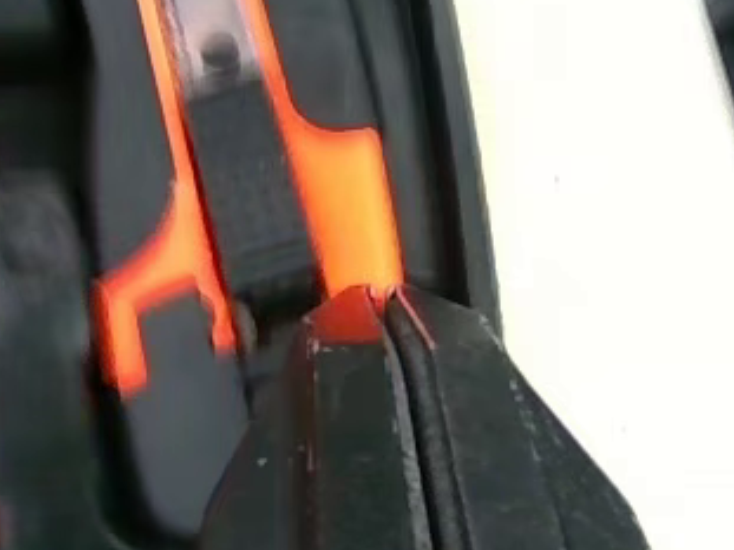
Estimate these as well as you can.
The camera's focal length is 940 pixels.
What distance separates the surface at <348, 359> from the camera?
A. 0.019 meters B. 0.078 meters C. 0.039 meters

B

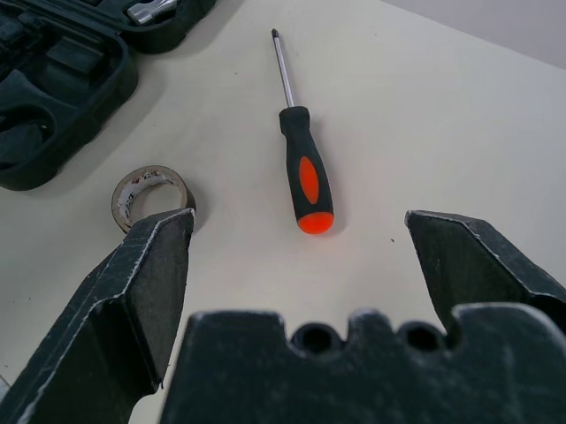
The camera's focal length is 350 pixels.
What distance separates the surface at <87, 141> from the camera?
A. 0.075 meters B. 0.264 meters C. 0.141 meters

B

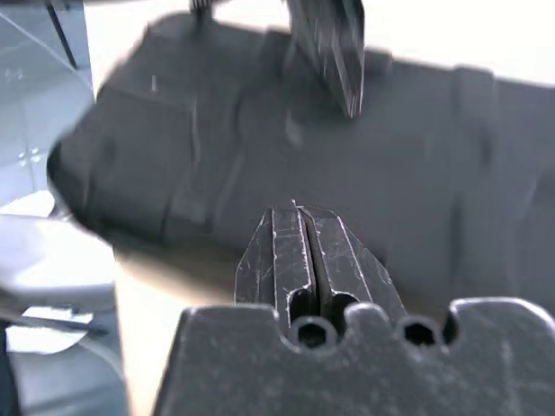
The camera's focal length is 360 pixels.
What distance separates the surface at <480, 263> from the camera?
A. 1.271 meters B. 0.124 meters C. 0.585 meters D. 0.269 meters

B

